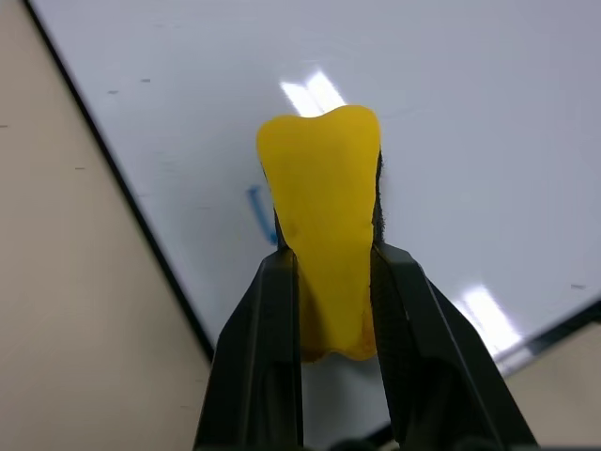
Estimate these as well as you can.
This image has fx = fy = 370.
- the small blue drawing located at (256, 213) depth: 5.2 inches
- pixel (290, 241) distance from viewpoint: 3.7 inches
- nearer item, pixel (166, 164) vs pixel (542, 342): Pixel (542, 342)
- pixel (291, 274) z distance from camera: 3.1 inches
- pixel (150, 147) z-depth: 5.7 inches
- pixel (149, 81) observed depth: 5.9 inches
